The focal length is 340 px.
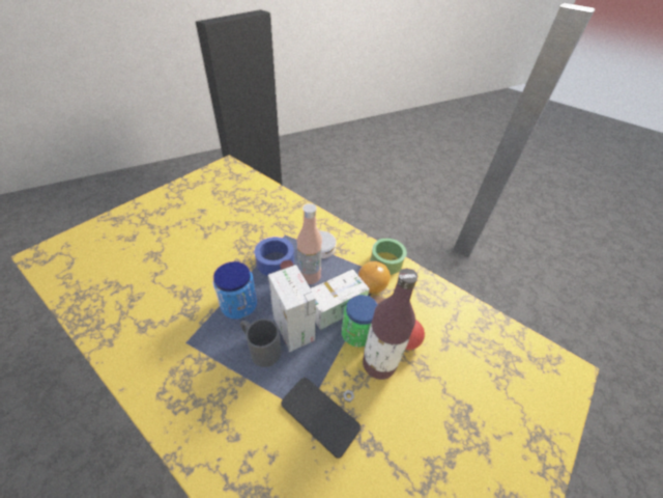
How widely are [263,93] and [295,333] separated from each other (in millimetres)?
1526

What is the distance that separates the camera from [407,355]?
75.7cm

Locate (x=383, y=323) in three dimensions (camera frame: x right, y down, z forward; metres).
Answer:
(0.091, 0.128, 0.584)

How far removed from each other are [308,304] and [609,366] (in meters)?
1.796

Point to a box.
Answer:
(336, 297)

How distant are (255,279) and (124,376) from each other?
0.346 m

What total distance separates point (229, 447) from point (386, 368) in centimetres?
32.7

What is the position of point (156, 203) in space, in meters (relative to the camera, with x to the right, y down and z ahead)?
(-0.558, -0.144, 1.078)

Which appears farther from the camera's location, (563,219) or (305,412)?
(563,219)

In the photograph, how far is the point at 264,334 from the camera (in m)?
0.743

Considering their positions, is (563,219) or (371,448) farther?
(563,219)

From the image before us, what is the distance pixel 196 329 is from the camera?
30.55 inches

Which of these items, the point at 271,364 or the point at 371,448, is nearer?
the point at 371,448

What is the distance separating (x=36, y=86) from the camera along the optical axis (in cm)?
206.4

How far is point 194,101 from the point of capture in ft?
8.381

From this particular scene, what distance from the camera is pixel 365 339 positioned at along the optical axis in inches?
29.02

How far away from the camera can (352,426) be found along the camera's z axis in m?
0.640

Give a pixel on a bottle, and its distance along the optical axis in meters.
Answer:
[310, 246], 0.782 meters

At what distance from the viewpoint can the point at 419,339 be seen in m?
0.726
